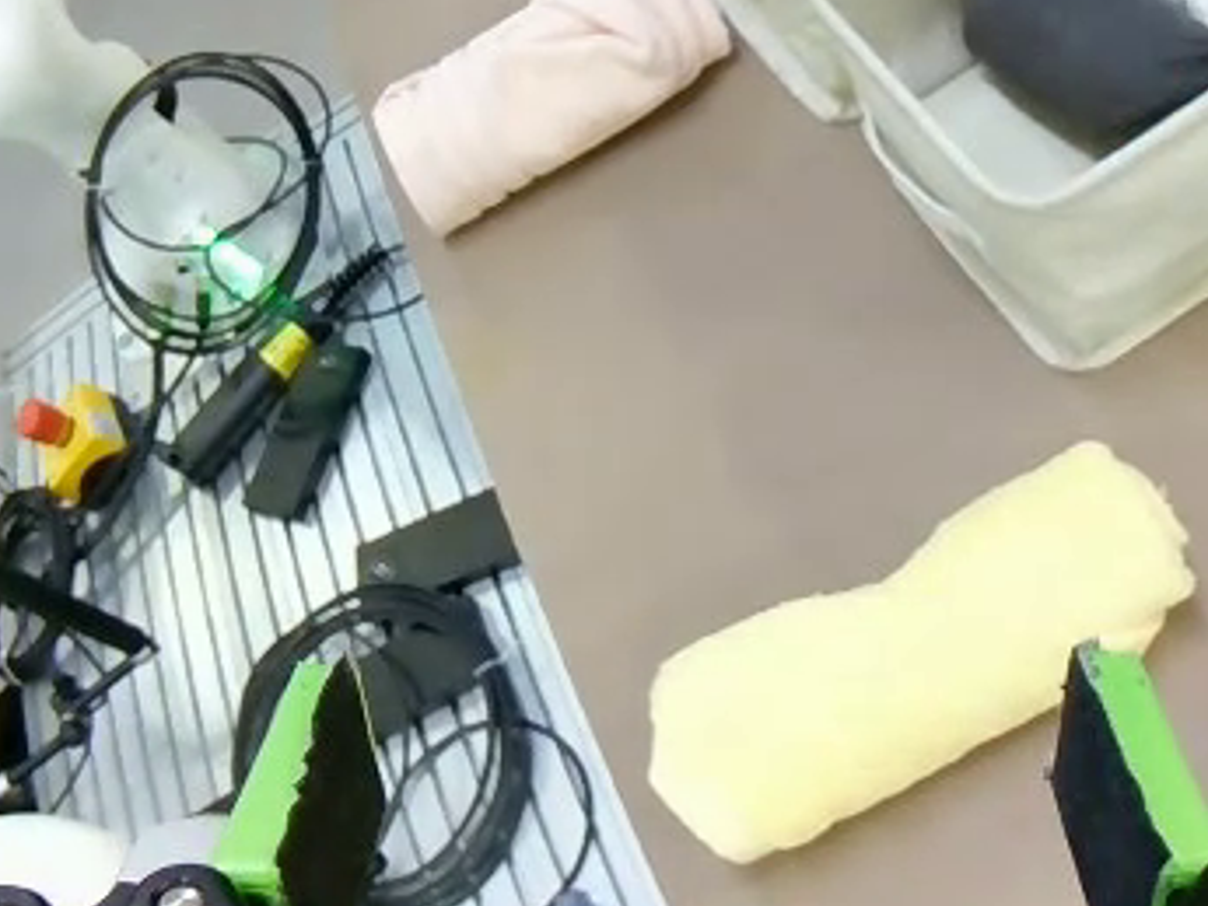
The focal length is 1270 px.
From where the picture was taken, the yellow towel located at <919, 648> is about 19.2 inches away.
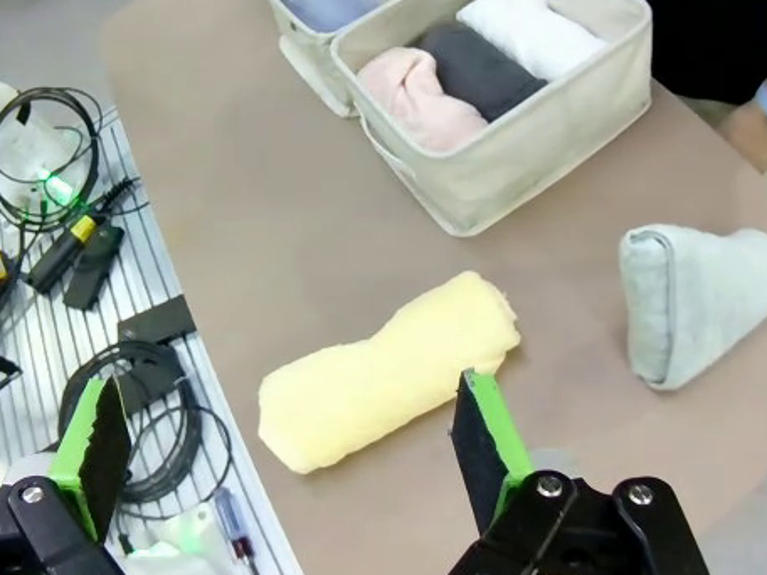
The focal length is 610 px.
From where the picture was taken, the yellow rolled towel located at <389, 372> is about 19.2 inches away.
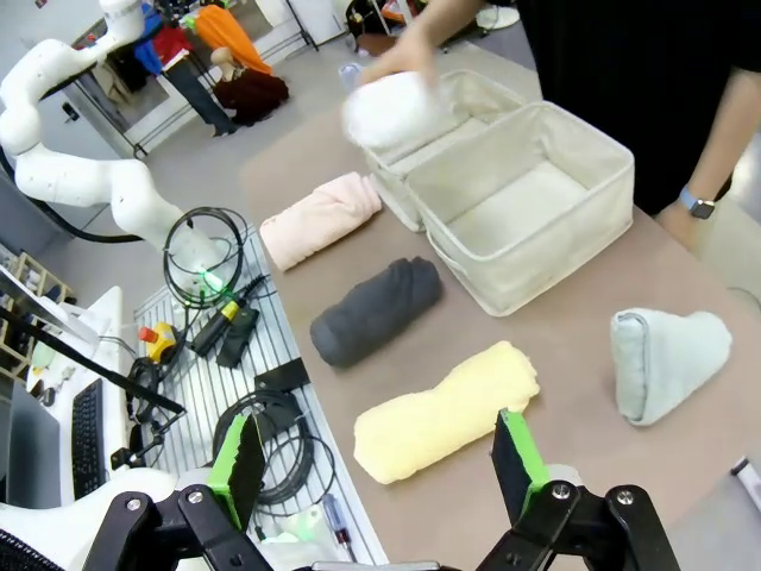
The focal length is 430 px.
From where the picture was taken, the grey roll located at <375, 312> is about 24.1 inches away.
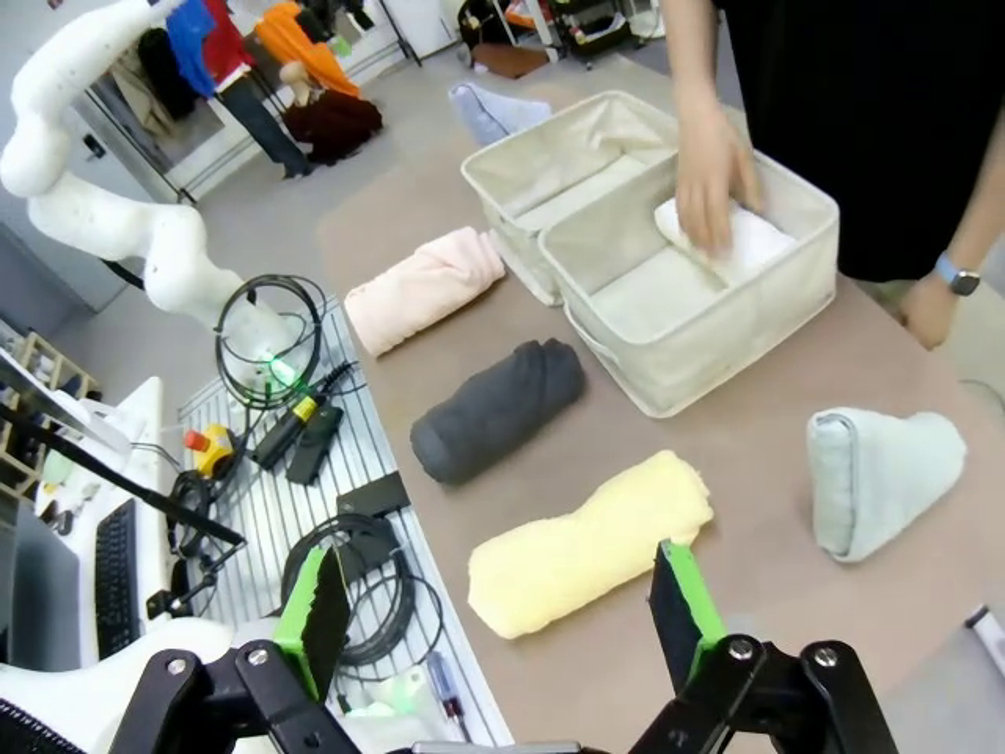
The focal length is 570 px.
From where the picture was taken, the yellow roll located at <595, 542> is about 19.2 inches away.
